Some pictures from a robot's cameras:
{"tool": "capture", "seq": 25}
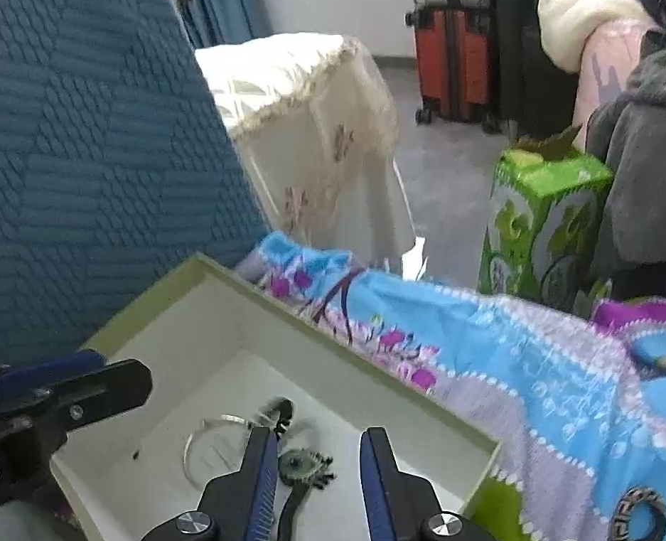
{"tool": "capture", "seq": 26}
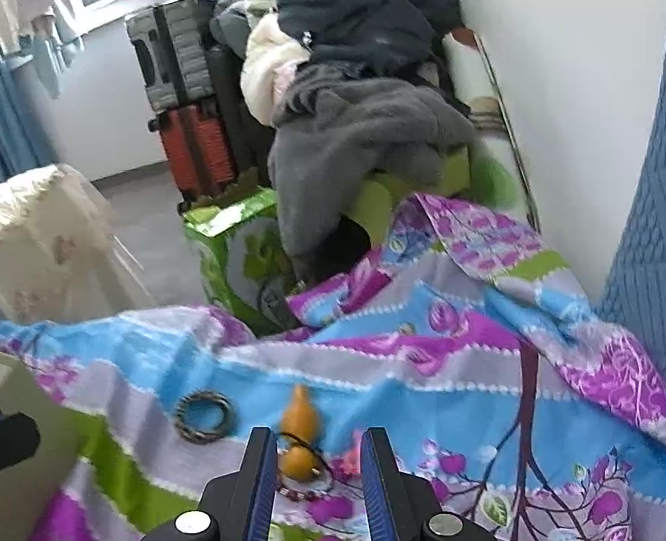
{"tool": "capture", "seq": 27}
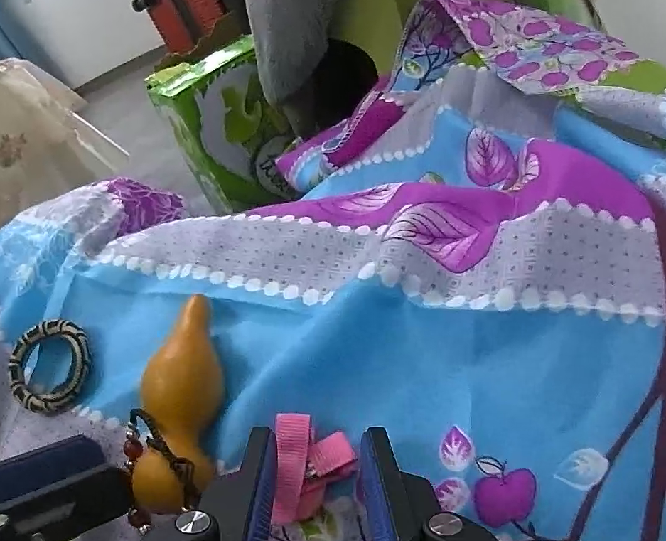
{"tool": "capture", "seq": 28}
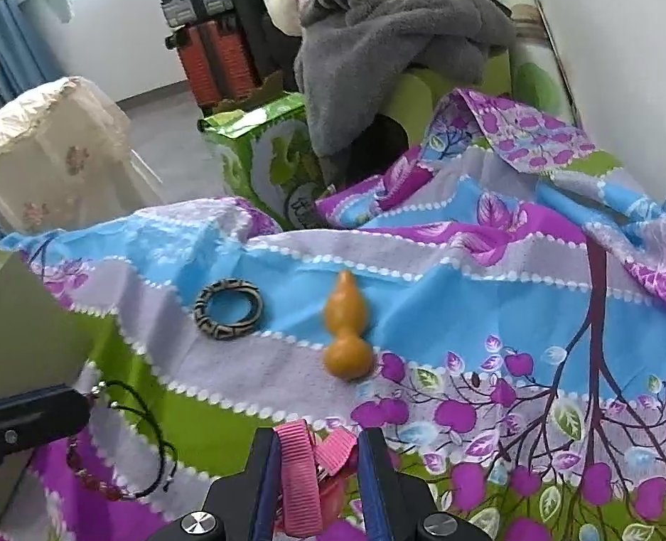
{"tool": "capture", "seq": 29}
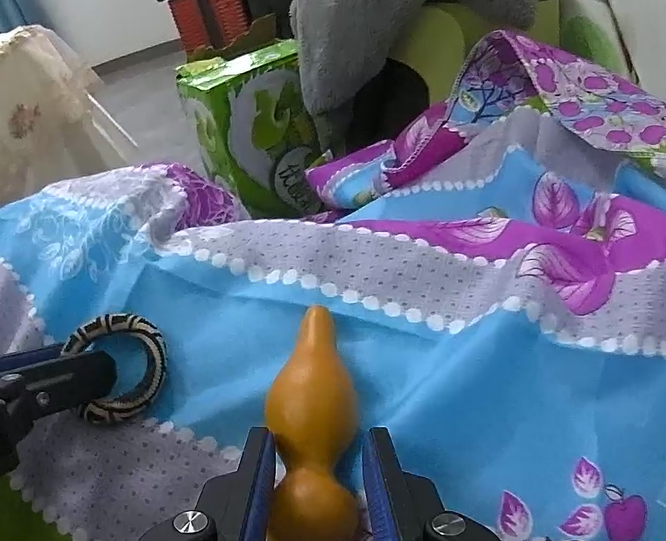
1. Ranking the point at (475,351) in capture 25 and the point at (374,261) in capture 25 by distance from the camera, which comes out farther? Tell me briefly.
The point at (374,261) in capture 25, I'd say.
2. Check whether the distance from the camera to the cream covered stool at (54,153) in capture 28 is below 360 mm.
No.
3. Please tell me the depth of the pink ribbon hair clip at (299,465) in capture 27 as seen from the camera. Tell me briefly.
I'd estimate 118 mm.
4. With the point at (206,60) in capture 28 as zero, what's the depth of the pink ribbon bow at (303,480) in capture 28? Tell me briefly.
Something like -1313 mm.
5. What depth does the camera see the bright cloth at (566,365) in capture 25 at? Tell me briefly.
Its depth is about 302 mm.
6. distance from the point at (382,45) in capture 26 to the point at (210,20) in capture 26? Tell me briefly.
Best guess: 985 mm.
